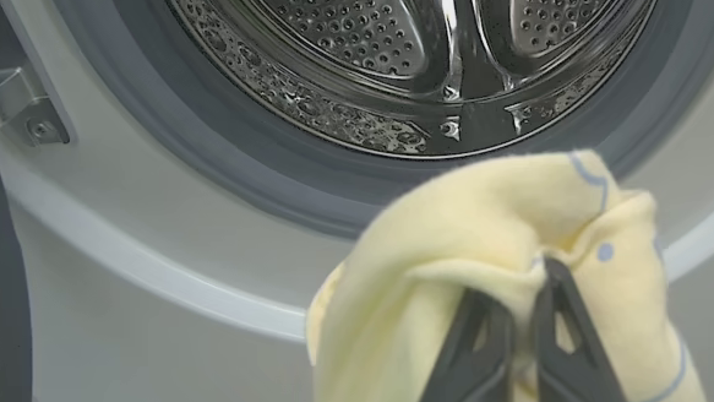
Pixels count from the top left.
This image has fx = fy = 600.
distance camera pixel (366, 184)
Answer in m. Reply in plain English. Pixel (366, 184) sits 0.368 m from the camera.
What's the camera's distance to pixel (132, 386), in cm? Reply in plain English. The distance from the camera to pixel (132, 386) is 44.5 cm.
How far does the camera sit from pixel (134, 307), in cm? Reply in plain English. Along the camera's viewing axis, pixel (134, 307) is 40.0 cm out.
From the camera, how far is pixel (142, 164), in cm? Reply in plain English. The distance between the lens and pixel (142, 164) is 36.7 cm.
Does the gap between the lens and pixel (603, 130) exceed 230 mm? Yes.
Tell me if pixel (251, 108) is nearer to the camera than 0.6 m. Yes.
